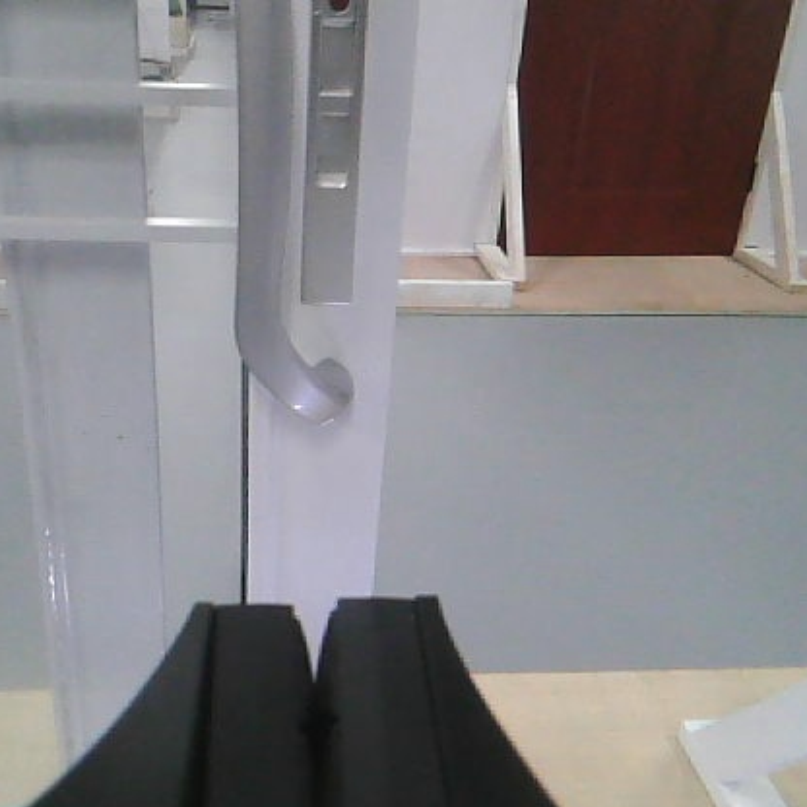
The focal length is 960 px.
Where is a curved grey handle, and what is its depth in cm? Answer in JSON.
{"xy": [319, 388], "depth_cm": 48.8}
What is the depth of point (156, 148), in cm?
46.5
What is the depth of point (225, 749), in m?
0.089
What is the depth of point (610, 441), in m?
2.100
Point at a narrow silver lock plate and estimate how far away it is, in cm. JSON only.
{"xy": [336, 76], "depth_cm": 44.3}
